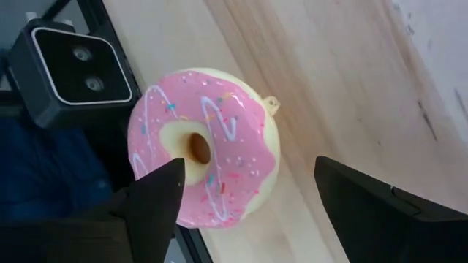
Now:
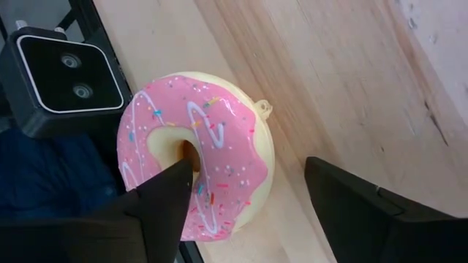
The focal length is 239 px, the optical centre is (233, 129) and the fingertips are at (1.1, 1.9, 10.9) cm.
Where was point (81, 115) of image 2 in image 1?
[92, 107]
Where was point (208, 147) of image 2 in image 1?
[220, 140]
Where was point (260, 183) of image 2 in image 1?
[268, 173]
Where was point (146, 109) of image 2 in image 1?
[159, 102]
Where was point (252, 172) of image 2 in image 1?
[262, 163]
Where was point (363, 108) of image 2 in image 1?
[362, 105]
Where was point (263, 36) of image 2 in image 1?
[271, 36]
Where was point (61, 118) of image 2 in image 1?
[73, 110]
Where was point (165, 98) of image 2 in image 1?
[179, 93]
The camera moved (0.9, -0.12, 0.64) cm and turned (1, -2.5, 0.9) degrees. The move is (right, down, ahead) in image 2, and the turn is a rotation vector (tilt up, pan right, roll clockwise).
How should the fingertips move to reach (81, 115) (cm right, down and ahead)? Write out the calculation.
In image 1: (92, 107)
Lens distortion: small
Corrected for the turn = (92, 107) rotated by (-1, 2.5, -0.9) degrees = (106, 114)
Shift in x = 106 - 81 = 25 px
Pixels from centre = 106 - 233 = -127 px
Depth = (focal length * move right - pixels from centre * move ahead) / shift = (239 * 0.9 - (-127) * 0.64) / 25 = (215.1 - (-81.28)) / 25 = 296.38 / 25 = 11.9 cm
Right of the camera = (x - centre x) * depth / focal length = (81 - 233) * 11.9 / 239 = -7.6 cm
Down from the camera = (y - centre y) * depth / focal length = (115 - 129) * 11.9 / 239 = -0.7 cm
From the fingertips = (right, down, depth) - fingertips = (-7.6, -0.7, 11.9) - (1.1, 1.9, 10.9) = (-8.7, -2.6, 1.0) cm
Between the fingers? no
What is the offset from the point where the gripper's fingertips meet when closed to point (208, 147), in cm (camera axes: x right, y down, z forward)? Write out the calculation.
In image 1: (220, 140)
Lens distortion: small
Corrected for the turn = (220, 140) rotated by (-1, 2.5, -0.9) degrees = (231, 144)
Shift in x = 231 - 208 = 23 px
Pixels from centre = 231 - 233 = -2 px
Depth = (focal length * move right - pixels from centre * move ahead) / shift = (239 * 0.9 - (-2) * 0.64) / 23 = (215.1 - (-1.28)) / 23 = 216.38 / 23 = 9.4 cm
Right of the camera = (x - centre x) * depth / focal length = (208 - 233) * 9.4 / 239 = -1.0 cm
Down from the camera = (y - centre y) * depth / focal length = (147 - 129) * 9.4 / 239 = 0.7 cm
From the fingertips = (right, down, depth) - fingertips = (-1.0, 0.7, 9.4) - (1.1, 1.9, 10.9) = (-2.1, -1.2, -1.5) cm
Between the fingers? maybe
